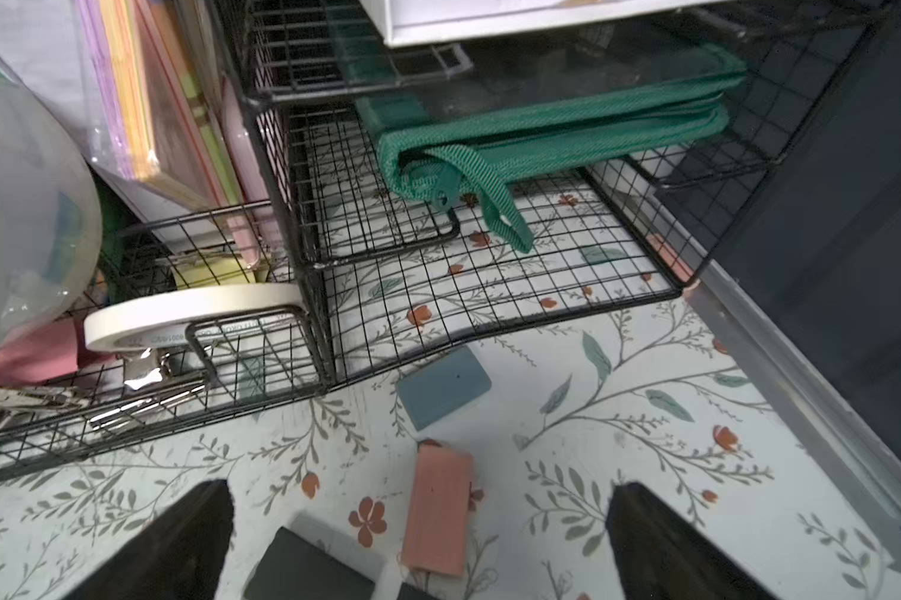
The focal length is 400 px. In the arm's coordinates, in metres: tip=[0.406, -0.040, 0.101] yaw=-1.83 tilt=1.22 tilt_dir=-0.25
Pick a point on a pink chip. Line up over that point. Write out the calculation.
Pink chip: pixel (438, 518)
Where the gripper would land: (427, 571)
Gap right in the image: about 0.005 m
Gap up in the image: about 0.017 m
Image right, in the arm's axes = (cos(yaw), sin(yaw)) = (cos(-1.83), sin(-1.83)) = (-0.256, -0.967)
Image up, in the arm's axes = (-sin(yaw), cos(yaw)) = (0.967, -0.256)
Move = gap right * image right + gap up * image up = 0.005 * (-0.256, -0.967) + 0.017 * (0.967, -0.256) = (0.015, -0.009) m
New position = tip + move = (0.406, -0.040) + (0.015, -0.009) = (0.421, -0.049) m
Distance to move = sqrt(0.015^2 + (-0.009)^2) = 0.017 m
Lined up to begin with (within 0.02 m)? 0.017 < 0.02, so yes
